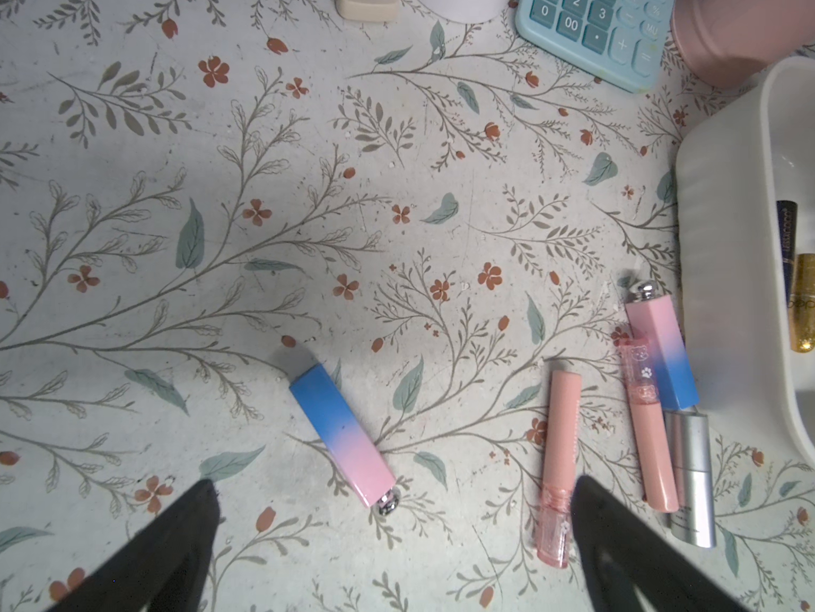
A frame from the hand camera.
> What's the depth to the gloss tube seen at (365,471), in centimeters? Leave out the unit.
18
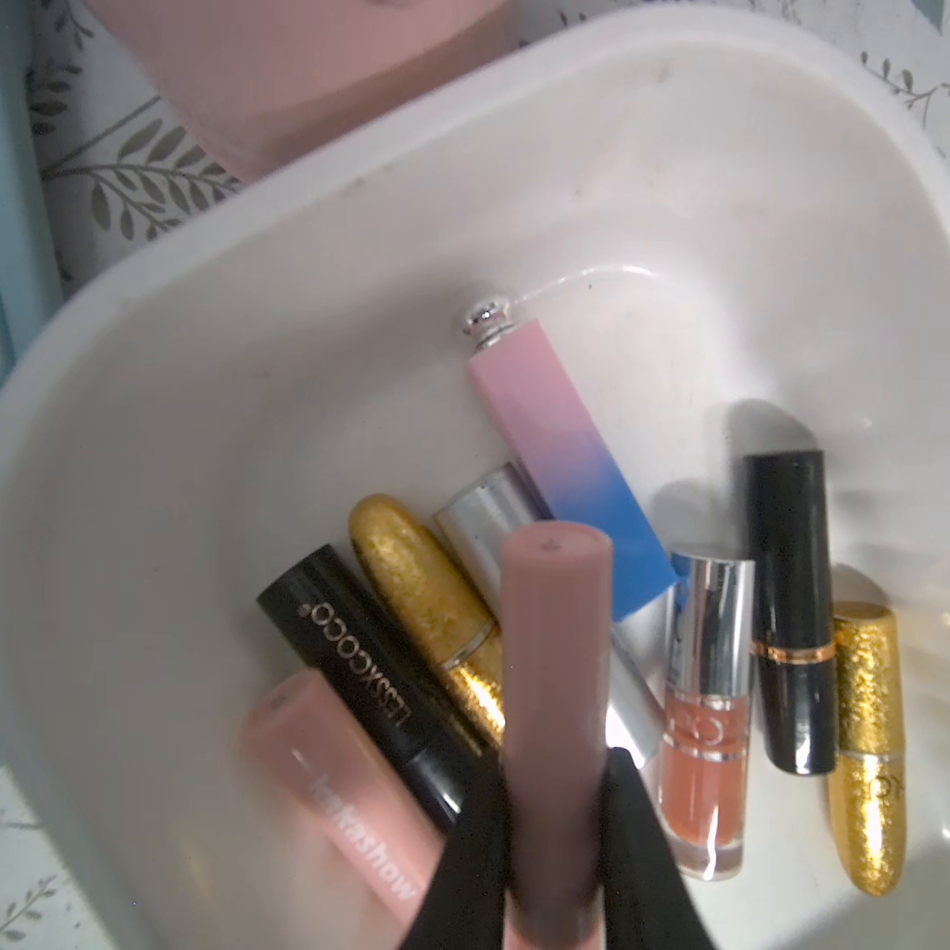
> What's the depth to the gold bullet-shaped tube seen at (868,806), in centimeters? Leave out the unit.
14
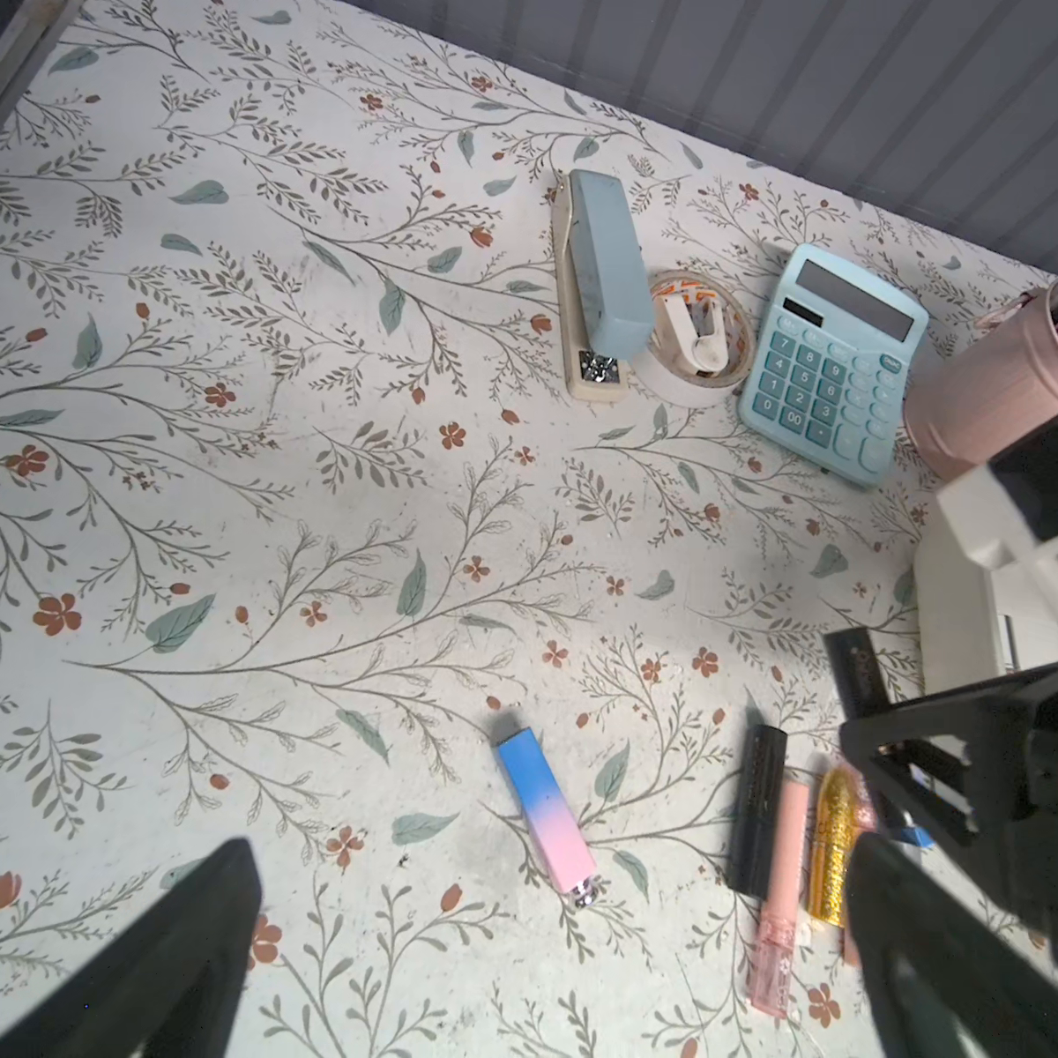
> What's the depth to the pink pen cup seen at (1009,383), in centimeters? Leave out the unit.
39
